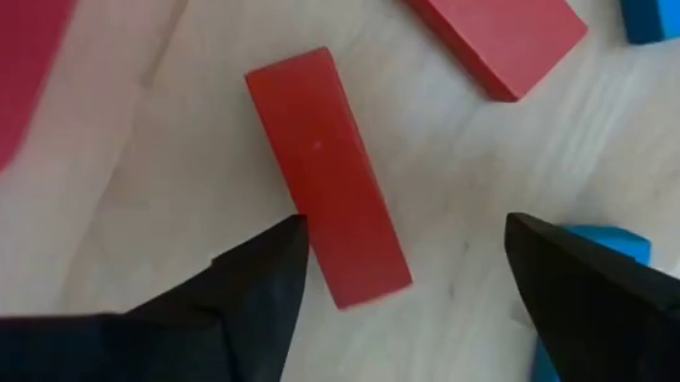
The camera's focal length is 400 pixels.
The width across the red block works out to 2.4 centimeters.
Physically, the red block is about 7.3 centimeters in length.
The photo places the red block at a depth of 11.2 centimeters.
